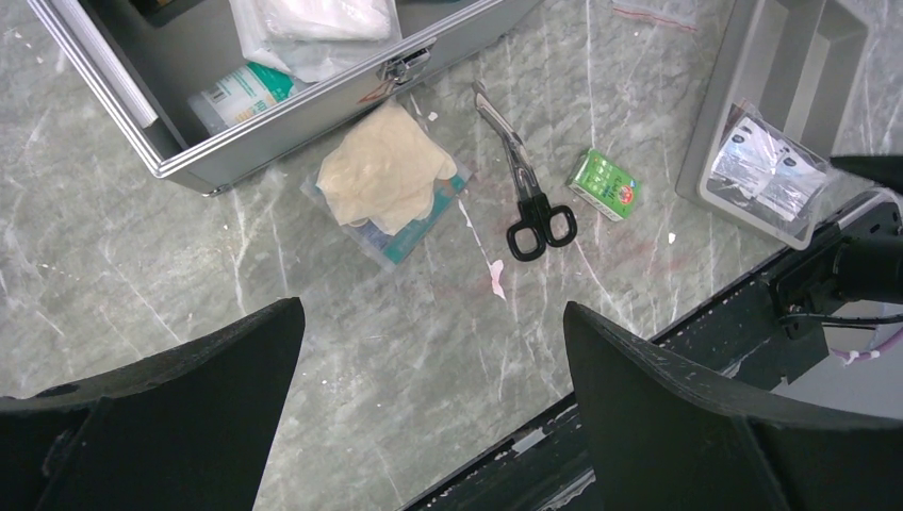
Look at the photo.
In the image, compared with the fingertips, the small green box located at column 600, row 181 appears higher.
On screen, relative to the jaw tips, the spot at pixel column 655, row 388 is lower.
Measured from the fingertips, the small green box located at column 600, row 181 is 26 cm away.
